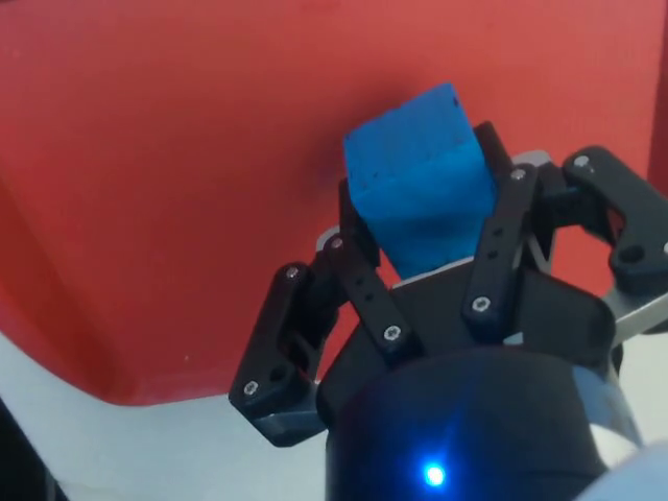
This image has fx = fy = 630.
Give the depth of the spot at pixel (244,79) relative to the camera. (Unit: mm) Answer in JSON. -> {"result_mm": 294}
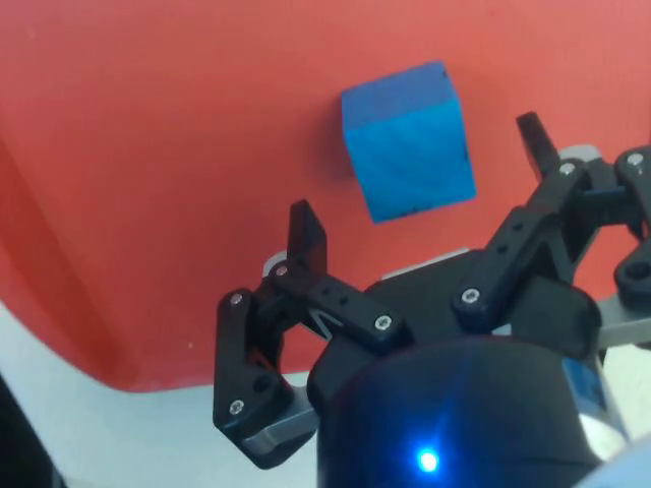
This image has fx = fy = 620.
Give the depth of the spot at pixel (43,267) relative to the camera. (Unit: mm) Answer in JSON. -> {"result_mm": 339}
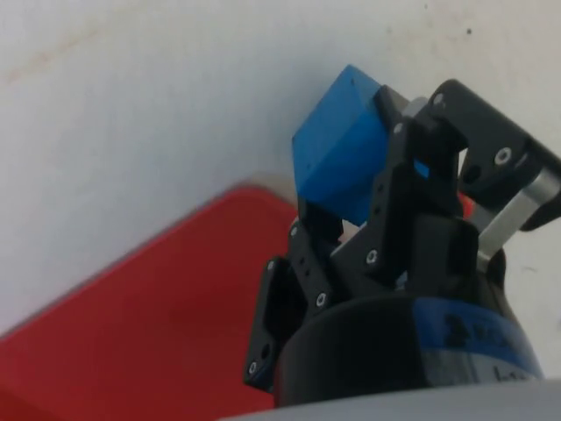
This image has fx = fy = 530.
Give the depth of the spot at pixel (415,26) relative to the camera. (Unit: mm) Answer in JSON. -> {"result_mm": 306}
